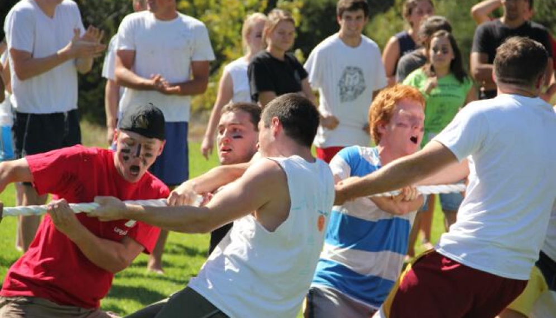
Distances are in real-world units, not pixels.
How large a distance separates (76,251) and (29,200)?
5.42 metres

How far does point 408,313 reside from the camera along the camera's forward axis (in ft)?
28.7

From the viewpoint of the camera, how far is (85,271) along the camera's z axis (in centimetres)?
959

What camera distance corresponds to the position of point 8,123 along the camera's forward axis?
53.0 feet

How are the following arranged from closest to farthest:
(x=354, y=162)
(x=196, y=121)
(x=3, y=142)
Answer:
(x=354, y=162) → (x=3, y=142) → (x=196, y=121)

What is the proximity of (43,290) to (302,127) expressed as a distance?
178 cm

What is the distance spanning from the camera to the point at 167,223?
801cm

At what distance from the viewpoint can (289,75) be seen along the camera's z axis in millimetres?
16484

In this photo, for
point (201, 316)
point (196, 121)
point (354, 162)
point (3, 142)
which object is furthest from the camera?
point (196, 121)

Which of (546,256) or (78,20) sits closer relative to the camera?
(546,256)

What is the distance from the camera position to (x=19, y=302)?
9437 mm

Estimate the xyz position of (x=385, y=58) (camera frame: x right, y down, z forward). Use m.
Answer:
(1.04, -0.97, 19.33)

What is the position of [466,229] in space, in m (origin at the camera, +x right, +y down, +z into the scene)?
(0.82, 0.31, 8.67)

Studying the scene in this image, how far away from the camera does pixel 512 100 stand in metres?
8.62

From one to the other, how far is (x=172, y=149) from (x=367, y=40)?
261 centimetres

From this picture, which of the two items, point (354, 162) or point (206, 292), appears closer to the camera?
point (206, 292)

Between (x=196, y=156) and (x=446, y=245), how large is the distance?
2344cm

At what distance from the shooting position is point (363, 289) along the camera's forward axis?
10.1m

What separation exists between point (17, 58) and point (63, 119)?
0.70 m

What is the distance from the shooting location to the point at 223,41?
41.7 m

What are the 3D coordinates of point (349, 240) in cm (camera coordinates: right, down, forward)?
(36, 42, 1017)

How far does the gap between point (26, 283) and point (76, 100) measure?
6.62 meters
